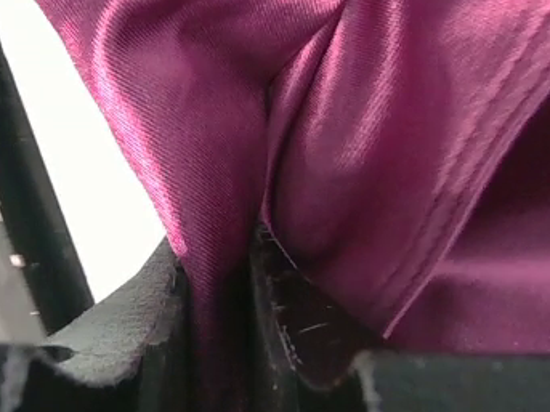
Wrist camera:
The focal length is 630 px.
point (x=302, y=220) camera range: 130 millimetres
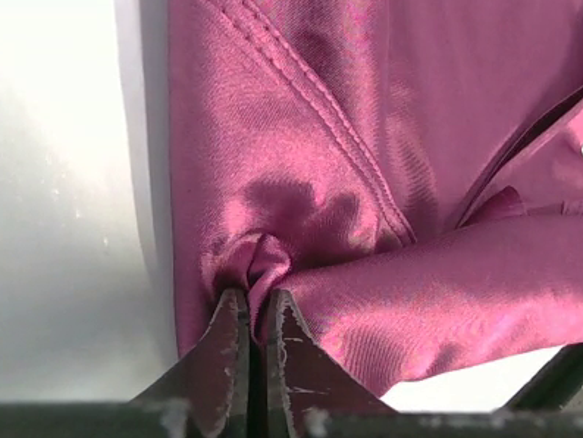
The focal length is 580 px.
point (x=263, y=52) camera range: 124 millimetres
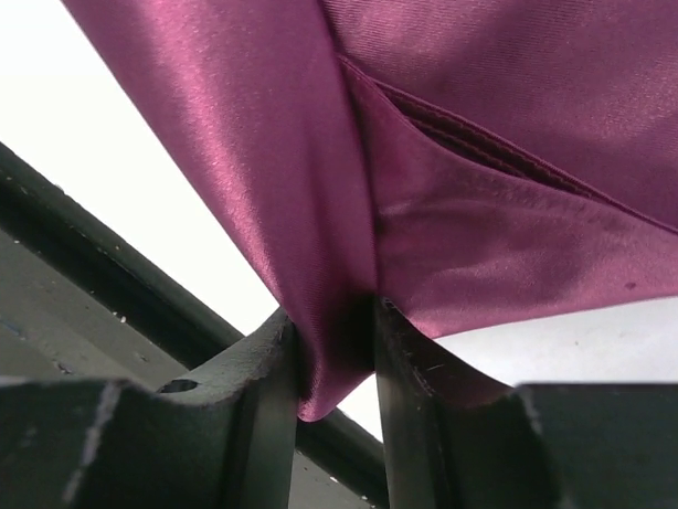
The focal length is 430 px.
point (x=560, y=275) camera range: 135 millimetres
